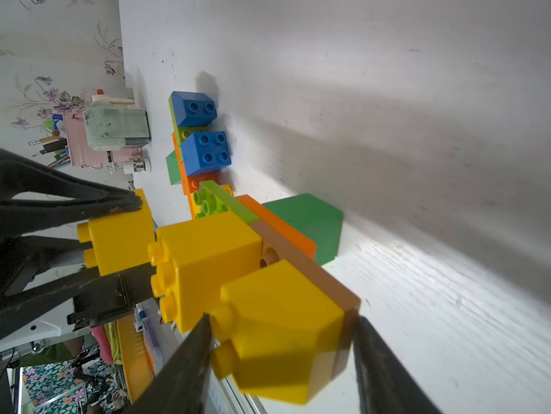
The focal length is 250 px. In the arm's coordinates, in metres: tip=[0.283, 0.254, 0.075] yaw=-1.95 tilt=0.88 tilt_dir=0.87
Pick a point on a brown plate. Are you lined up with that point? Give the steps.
Brown plate: pixel (307, 270)
Spot straight below the gripper: (377, 264)
Gap right in the image ≈ 0.007 m, after correcting for the viewing angle (in raw pixels, the point is left of the landing spot)
Gap up in the image ≈ 0.023 m, after correcting for the viewing angle (in raw pixels, the point is below the landing spot)
Image right, in the arm's axes = (cos(yaw), sin(yaw)) = (cos(-1.95), sin(-1.95)) = (-0.370, -0.929)
Image up, in the arm's axes = (-sin(yaw), cos(yaw)) = (0.929, -0.370)
Move = gap right · image right + gap up · image up = 0.007 · (-0.370, -0.929) + 0.023 · (0.929, -0.370) = (0.019, -0.015) m
Goal = tip + move = (0.283, 0.254) + (0.019, -0.015) = (0.302, 0.239) m
Distance to move = √(0.019² + (-0.015)²) = 0.024 m
Lined up (within 0.02 m)? 0.024 ≥ 0.02, so no
